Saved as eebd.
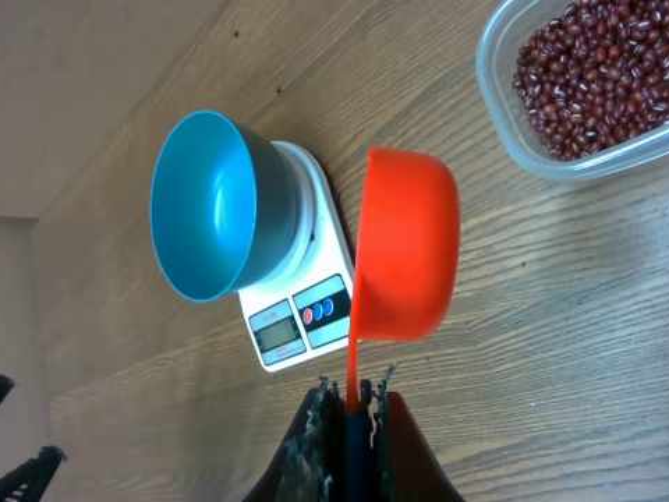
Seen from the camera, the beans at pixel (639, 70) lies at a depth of two hundred twenty-eight millimetres.
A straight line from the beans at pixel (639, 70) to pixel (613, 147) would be fifty-one millimetres long.
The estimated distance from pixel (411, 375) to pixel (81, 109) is six hundred seventeen millimetres.
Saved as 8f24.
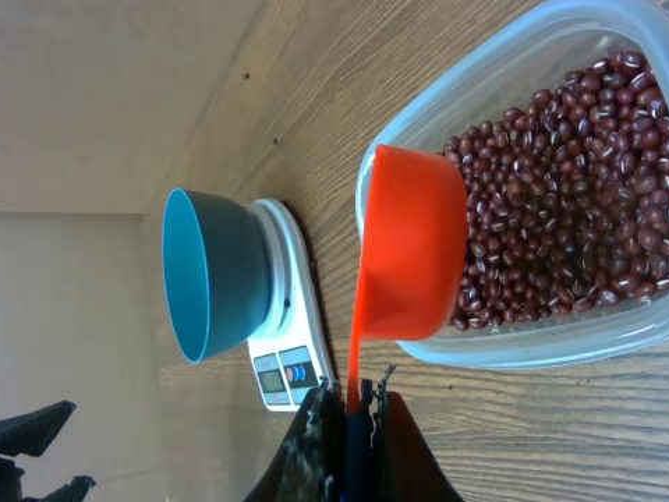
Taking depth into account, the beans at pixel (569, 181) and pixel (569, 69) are forty-four millimetres apart.
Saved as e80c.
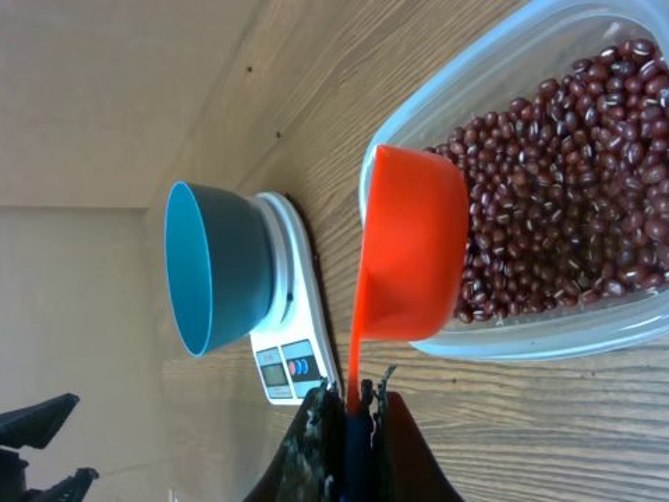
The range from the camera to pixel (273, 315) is four hundred thirty-seven millimetres.
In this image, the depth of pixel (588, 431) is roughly two hundred thirteen millimetres.
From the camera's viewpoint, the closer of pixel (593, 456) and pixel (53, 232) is pixel (593, 456).
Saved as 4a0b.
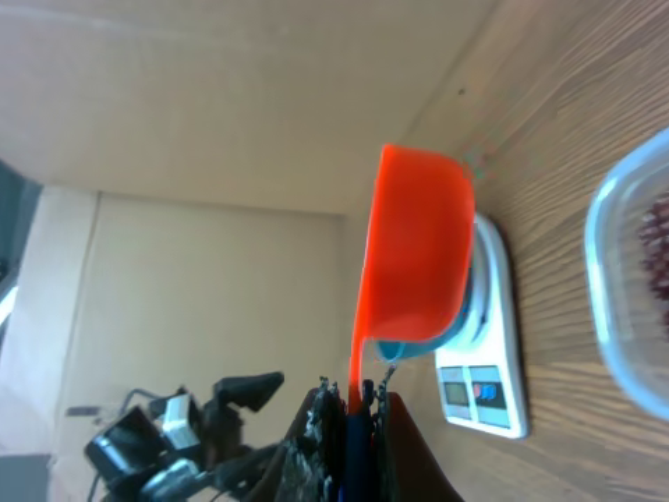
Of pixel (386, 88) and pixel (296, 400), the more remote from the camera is pixel (296, 400).
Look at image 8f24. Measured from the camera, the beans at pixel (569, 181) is one hundred seventy-six millimetres away.
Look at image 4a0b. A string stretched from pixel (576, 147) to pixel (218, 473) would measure four hundred fifty-five millimetres.
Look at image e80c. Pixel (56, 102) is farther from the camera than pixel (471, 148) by four hundred thirty millimetres.
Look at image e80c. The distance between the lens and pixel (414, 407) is three hundred twenty-seven millimetres.
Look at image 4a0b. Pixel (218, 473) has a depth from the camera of four hundred seventy-three millimetres.
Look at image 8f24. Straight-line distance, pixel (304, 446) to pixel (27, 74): six hundred fifty-five millimetres.
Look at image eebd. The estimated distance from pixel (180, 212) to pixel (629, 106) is three hundred ninety-eight millimetres.
